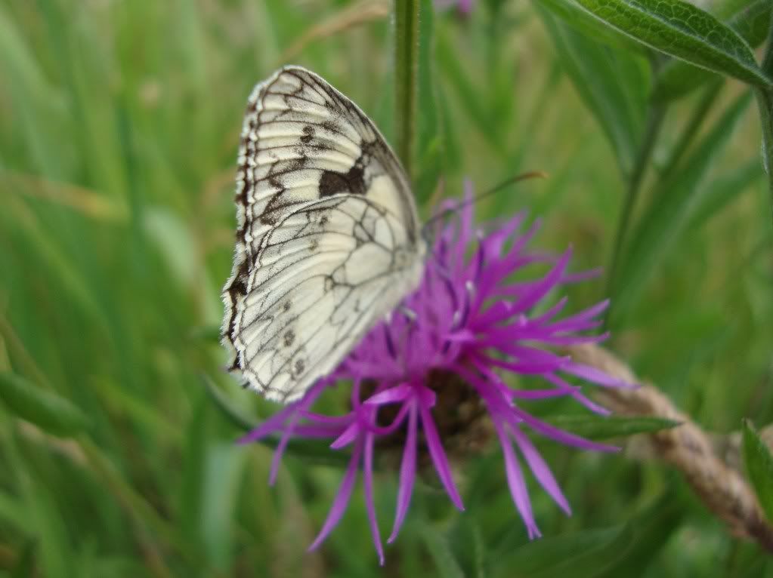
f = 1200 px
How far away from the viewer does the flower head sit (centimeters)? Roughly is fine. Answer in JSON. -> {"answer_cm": 14}
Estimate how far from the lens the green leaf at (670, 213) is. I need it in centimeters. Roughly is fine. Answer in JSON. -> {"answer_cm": 14}
